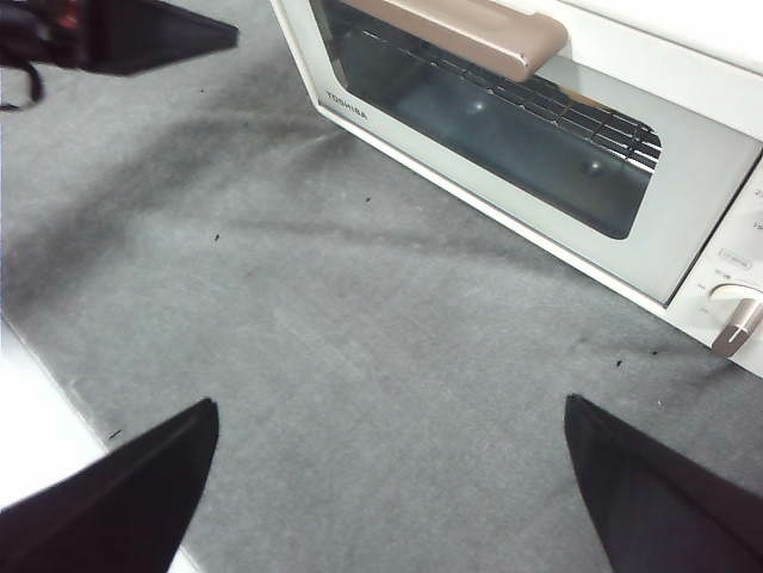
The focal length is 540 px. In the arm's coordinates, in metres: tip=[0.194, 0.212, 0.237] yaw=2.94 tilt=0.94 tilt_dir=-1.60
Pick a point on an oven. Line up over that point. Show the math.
Oven: at (703, 179)
Where the gripper would land: (474, 535)
Gap right in the picture: about 0.114 m
Gap up in the picture: about 0.113 m
Picture right, in the arm's axes = (cos(yaw), sin(yaw)) = (cos(2.94), sin(2.94)) = (-0.980, 0.200)
Picture up, in the arm's axes = (-sin(yaw), cos(yaw)) = (-0.200, -0.980)
Move = gap right * picture right + gap up * picture up = 0.114 * (-0.980, 0.200) + 0.113 * (-0.200, -0.980) = (-0.134, -0.088) m
Goal = tip + move = (0.194, 0.212) + (-0.134, -0.088) = (0.060, 0.124) m
Distance to move = sqrt((-0.134)^2 + (-0.088)^2) = 0.160 m
Lined up before moving (within 0.02 m)? 0.160 >= 0.02, so no
